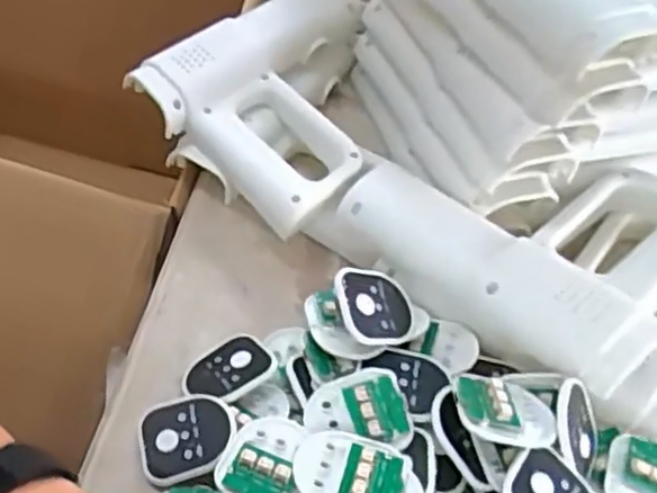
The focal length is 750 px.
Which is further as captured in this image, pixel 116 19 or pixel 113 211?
pixel 116 19

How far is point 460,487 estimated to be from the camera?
425 mm

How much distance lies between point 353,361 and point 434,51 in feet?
0.788

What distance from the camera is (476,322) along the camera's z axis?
49.4 centimetres

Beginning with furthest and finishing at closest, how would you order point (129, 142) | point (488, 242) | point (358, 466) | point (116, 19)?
point (129, 142) > point (116, 19) > point (488, 242) > point (358, 466)

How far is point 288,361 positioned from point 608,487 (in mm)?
197

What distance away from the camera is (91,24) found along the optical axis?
1.069 metres

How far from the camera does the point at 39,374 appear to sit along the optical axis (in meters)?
0.563

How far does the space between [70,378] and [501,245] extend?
1.088 ft

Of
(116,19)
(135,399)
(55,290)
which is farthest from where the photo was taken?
(116,19)

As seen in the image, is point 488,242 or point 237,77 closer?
point 488,242

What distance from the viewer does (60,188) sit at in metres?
0.538

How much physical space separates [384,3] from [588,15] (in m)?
0.180

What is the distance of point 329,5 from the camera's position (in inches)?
24.25

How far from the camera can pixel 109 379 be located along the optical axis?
1.737 feet

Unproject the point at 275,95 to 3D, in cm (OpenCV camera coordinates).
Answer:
(-4.3, -11.4, 58.4)

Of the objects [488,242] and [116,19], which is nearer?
[488,242]

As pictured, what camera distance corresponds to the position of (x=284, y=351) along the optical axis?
48.5cm

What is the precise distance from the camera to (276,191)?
0.520 meters

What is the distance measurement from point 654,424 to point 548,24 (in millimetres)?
251

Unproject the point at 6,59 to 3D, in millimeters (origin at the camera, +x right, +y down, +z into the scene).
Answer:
(-501, -292, 1136)

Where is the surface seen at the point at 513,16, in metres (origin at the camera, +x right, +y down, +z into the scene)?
(0.113, -0.143, 0.512)

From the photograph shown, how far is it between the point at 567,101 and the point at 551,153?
0.056 metres
